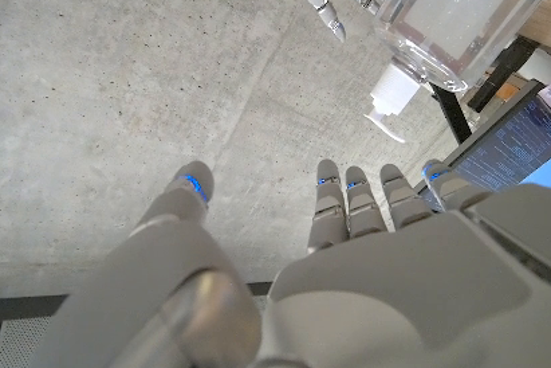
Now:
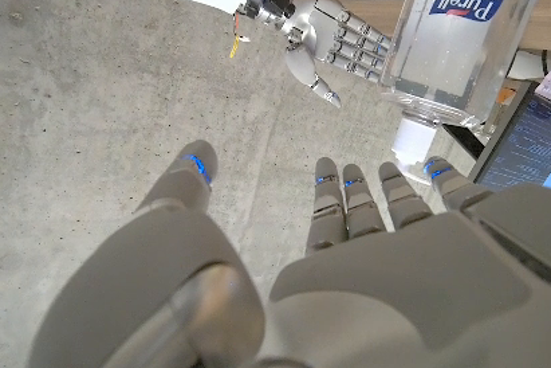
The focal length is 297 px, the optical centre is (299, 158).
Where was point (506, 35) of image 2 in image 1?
[521, 1]
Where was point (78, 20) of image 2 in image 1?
out of view
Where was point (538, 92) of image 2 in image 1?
[541, 94]
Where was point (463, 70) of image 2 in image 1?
[467, 30]
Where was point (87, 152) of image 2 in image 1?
[71, 18]
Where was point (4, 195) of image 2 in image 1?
out of view
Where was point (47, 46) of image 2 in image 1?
out of view
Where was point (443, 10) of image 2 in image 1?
out of view
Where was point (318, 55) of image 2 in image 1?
out of view
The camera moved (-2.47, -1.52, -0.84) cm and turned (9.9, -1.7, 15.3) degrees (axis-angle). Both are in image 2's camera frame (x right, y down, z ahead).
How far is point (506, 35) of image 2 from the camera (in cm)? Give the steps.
Match in image 1: (521, 1)
Lens distortion: small, but non-square pixels can throw off triangulation
Depth ~ 21.7 cm
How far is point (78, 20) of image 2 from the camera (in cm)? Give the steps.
Match in image 1: out of view, so can't triangulate
Depth ~ 69.0 cm
